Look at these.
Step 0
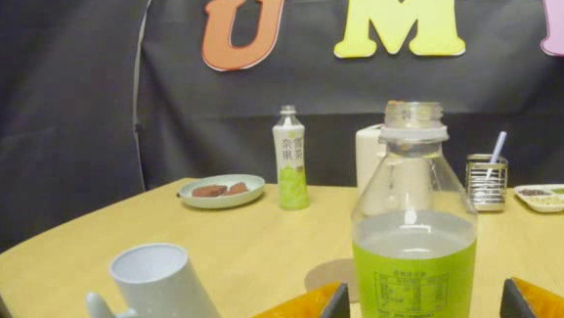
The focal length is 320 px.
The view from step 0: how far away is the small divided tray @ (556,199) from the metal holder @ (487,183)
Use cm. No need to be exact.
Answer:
~14 cm.
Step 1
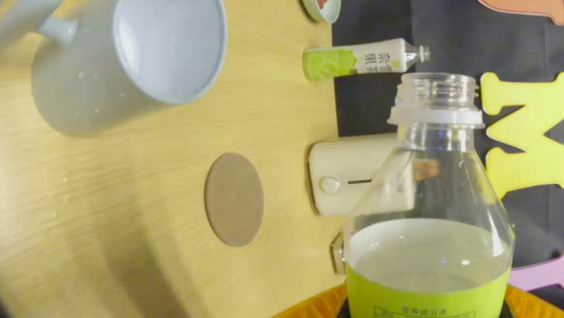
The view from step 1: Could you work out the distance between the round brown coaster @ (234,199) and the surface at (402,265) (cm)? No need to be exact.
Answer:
~27 cm.
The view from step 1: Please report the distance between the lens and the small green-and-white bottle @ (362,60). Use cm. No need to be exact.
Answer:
~47 cm.
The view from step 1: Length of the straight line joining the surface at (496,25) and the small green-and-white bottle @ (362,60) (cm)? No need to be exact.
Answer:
~41 cm.
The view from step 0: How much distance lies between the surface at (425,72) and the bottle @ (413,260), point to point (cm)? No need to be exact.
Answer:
~72 cm.
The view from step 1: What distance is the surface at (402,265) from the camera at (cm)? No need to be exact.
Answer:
~9 cm.
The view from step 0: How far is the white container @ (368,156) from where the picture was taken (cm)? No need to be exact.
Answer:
~49 cm.
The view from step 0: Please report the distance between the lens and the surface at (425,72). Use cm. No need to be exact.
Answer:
~70 cm.
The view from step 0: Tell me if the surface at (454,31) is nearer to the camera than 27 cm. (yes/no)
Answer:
No.
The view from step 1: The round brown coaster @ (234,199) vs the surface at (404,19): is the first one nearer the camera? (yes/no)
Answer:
Yes.
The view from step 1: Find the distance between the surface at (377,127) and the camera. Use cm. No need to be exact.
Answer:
~71 cm.
